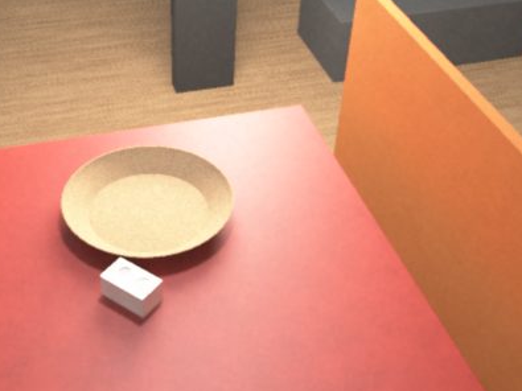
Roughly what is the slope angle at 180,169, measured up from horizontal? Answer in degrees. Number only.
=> 36
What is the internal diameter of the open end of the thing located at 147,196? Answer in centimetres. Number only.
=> 28
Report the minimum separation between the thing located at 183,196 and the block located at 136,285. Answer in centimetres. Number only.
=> 1
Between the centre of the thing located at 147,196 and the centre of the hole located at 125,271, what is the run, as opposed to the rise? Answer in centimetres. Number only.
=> 18
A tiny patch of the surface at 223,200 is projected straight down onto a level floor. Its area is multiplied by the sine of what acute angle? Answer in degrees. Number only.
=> 49
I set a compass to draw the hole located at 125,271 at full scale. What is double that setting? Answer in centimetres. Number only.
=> 2
